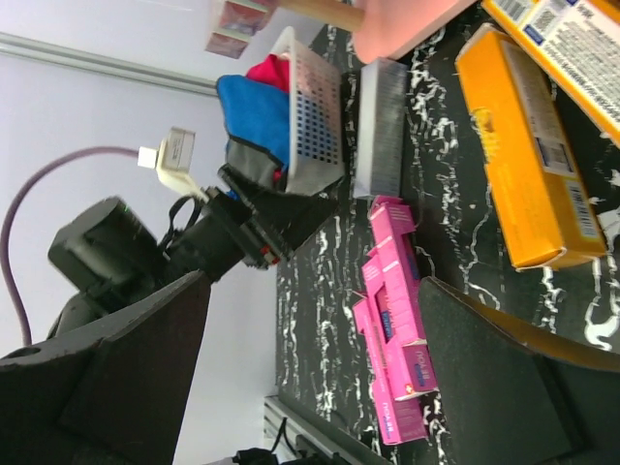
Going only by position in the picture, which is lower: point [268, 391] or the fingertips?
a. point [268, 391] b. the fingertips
a
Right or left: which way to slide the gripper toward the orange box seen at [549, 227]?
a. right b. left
a
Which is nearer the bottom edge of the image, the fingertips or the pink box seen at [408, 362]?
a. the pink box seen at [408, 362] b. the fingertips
a
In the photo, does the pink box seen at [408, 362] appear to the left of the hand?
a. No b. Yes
a
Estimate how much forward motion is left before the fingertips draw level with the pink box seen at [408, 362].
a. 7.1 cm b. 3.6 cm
a
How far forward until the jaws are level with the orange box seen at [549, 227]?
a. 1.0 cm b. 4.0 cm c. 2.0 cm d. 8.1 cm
d
